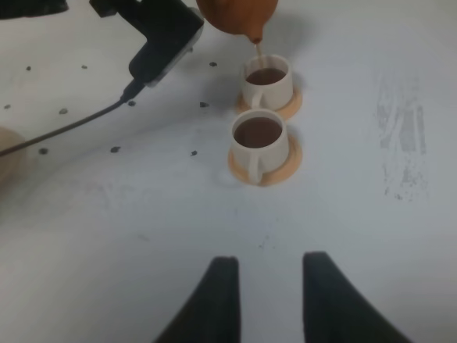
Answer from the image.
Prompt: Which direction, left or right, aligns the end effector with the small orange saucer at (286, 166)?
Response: Should be right.

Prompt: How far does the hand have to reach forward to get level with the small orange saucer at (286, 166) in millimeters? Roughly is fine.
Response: Looks like 308mm.

